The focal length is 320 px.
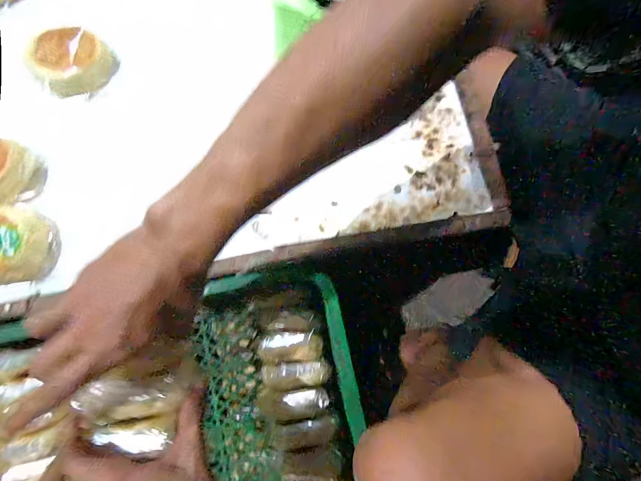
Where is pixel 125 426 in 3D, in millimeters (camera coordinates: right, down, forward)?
(-154, 147, 253)

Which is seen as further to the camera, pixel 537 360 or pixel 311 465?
pixel 311 465

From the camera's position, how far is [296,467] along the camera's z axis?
41.6 centimetres

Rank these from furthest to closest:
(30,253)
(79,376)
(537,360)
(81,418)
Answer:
(30,253) → (537,360) → (81,418) → (79,376)

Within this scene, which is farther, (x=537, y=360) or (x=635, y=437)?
(x=537, y=360)

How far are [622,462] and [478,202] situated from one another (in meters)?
0.27

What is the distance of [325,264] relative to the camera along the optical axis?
0.41 m

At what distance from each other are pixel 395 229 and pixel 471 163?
134 mm

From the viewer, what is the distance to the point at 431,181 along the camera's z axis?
41.5 centimetres

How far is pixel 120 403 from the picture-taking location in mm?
249

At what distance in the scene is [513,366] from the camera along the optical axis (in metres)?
0.33

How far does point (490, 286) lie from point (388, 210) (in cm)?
14.8

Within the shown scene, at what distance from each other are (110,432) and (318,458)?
271 mm

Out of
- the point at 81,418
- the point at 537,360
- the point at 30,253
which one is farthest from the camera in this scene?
the point at 30,253

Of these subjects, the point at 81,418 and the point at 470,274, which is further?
the point at 470,274

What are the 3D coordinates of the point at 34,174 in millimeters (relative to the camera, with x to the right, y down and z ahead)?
(-381, -87, 427)

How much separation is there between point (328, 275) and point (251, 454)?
13.04 inches

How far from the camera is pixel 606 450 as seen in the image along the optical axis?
0.874ft

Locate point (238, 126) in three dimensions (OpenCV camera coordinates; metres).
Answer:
(-0.050, -0.069, 0.194)

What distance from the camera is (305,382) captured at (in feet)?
1.40

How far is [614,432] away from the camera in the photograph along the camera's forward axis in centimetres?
27.4

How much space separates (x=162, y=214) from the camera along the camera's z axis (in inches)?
7.90
